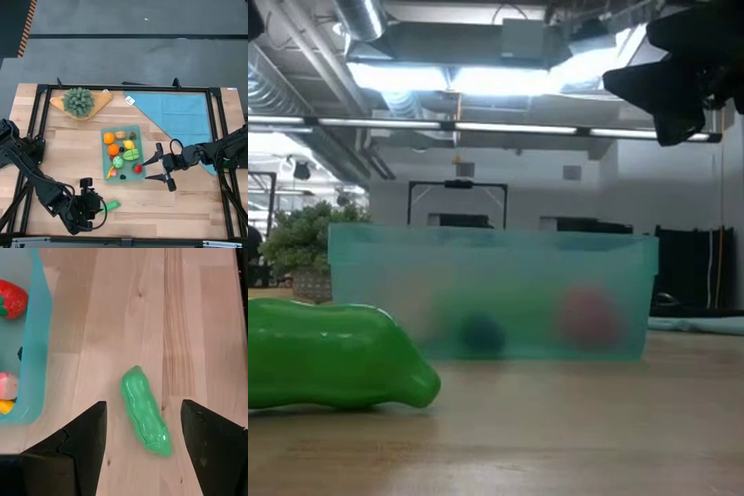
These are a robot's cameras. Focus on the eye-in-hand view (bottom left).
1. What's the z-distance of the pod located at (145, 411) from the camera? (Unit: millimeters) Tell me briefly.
The pod located at (145, 411) lies at roughly 197 millimeters from the camera.
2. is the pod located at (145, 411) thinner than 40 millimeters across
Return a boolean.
True
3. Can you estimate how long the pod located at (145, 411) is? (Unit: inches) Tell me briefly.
Lengthwise, the pod located at (145, 411) comes in at around 3.3 inches.
